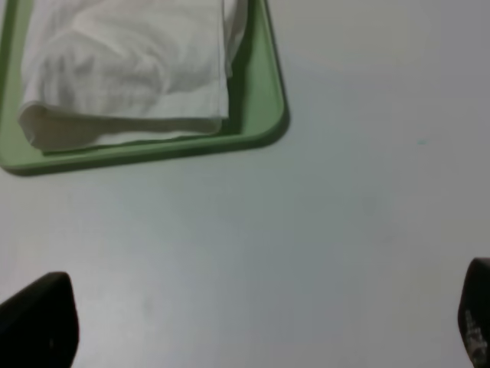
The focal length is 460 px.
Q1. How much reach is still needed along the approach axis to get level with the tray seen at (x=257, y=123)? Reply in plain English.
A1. The forward offset of the tray seen at (x=257, y=123) from the gripper's fingertips along the tool axis is 29.3 cm.

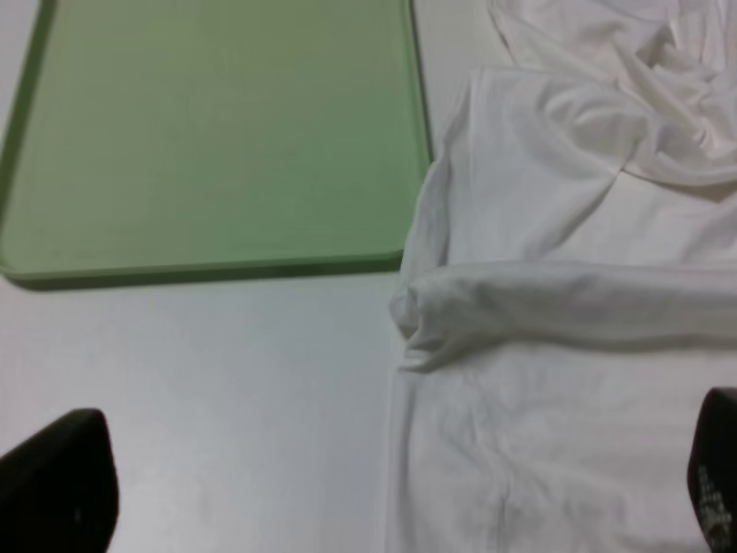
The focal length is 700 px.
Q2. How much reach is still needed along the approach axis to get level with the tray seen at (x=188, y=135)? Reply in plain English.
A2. The forward offset of the tray seen at (x=188, y=135) from the gripper's fingertips along the tool axis is 33.9 cm.

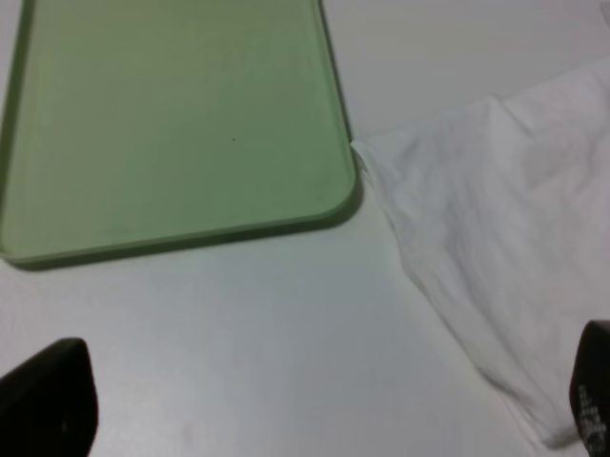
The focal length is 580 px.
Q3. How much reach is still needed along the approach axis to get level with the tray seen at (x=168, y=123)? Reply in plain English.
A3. The forward offset of the tray seen at (x=168, y=123) from the gripper's fingertips along the tool axis is 34.1 cm.

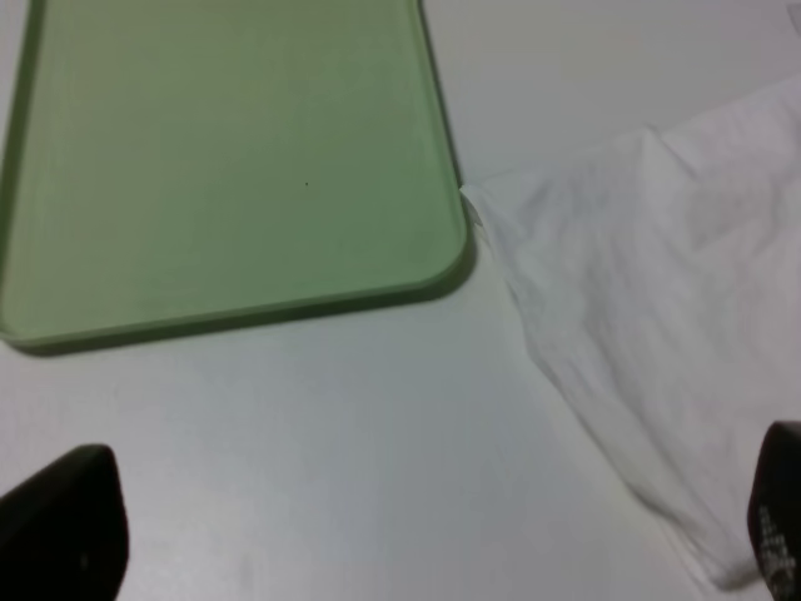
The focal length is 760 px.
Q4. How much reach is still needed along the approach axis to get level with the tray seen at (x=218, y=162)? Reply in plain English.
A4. The forward offset of the tray seen at (x=218, y=162) from the gripper's fingertips along the tool axis is 34.2 cm.

